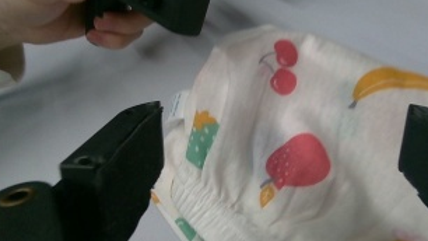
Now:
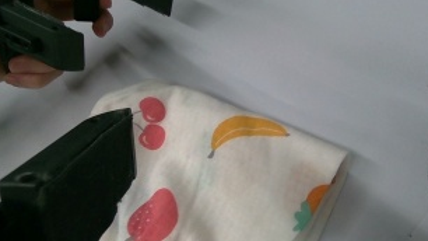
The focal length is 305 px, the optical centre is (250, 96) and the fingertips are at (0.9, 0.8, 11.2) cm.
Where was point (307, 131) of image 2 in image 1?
out of view
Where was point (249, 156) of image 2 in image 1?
[404, 108]
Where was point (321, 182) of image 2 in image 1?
out of view
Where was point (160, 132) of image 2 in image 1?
[290, 78]
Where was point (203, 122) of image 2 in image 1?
[343, 71]
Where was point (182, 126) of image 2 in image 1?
[317, 74]
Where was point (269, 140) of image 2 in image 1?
[427, 94]
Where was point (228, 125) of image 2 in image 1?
[376, 76]
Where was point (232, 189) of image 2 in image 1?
[382, 142]
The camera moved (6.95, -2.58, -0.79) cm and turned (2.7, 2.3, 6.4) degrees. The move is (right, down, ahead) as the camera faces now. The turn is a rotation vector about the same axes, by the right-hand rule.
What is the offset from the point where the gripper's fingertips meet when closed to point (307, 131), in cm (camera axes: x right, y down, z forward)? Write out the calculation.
In image 1: out of view, so can't triangulate
Estimated depth ≈ 16.6 cm
Right of the camera = (x - centre x) × depth / focal length = (307 - 250) × 16.6 / 305 = 3.1 cm
Down from the camera = (y - centre y) × depth / focal length = (131 - 96) × 16.6 / 305 = 1.9 cm
From the fingertips = (right, down, depth) - fingertips = (3.1, 1.9, 16.6) - (0.9, 0.8, 11.2) = (2.2, 1.1, 5.4) cm
Between the fingers? no
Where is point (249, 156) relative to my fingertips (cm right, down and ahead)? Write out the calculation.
In image 1: (404, 108)
Lens distortion: small
Without the rotation = (404, 108) rotated by (-2.7, -2.3, -6.4) degrees = (390, 106)
Shift in x = 390 - 249 = 141 px
Pixels from centre = 390 - 250 = 140 px
Depth = (focal length × move right - pixels from centre × move ahead) / shift = (305 × 6.95 - 140 × (-0.79)) / 141 = (2119.75 - (-110.6)) / 141 = 2230.35 / 141 = 15.8 cm
Right of the camera = (x - centre x) × depth / focal length = (249 - 250) × 15.8 / 305 = -0.1 cm
Down from the camera = (y - centre y) × depth / focal length = (156 - 96) × 15.8 / 305 = 3.1 cm
From the fingertips = (right, down, depth) - fingertips = (-0.1, 3.1, 15.8) - (0.9, 0.8, 11.2) = (-1.0, 2.3, 4.6) cm
Between the fingers? no
